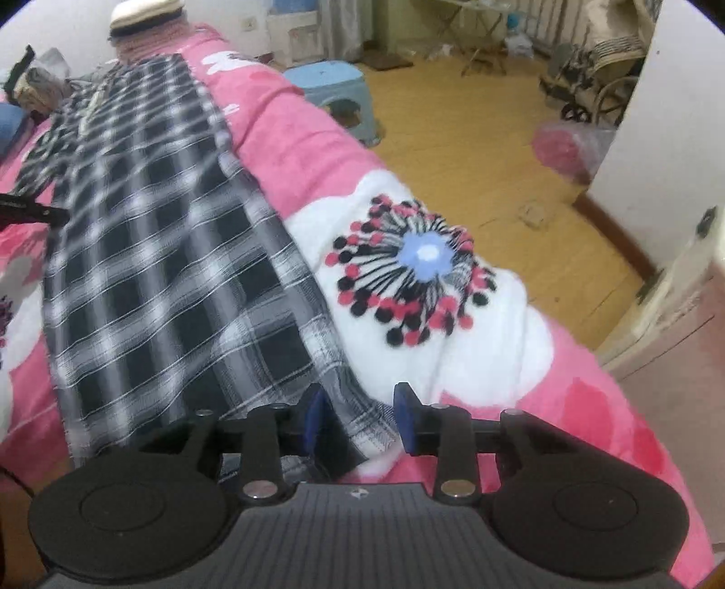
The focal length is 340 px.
Question: Tell me the distance between the camera and the spot at pixel <160, 99>.
Answer: 0.365m

Question: Which is farther from the spot the photo was taken from, the plaid pajama pants at pixel <172, 290> or the pink blanket at pixel <603, 408>?
Answer: the plaid pajama pants

Question: Is the spot at pixel <263, 191> less than 0.1m from the camera? Reply YES or NO.
Answer: NO

Question: What's the distance between the pink blanket at pixel <603, 408> and the plaid pajama pants at pixel <172, 290>?
Answer: 0.287m

Question: What depth would a depth sensor at the camera report for the spot at pixel <551, 252>?
Answer: 0.832m

Question: Who is nearer to the camera, the spot at pixel <234, 364> or the spot at pixel <169, 170>?
Answer: the spot at pixel <234, 364>

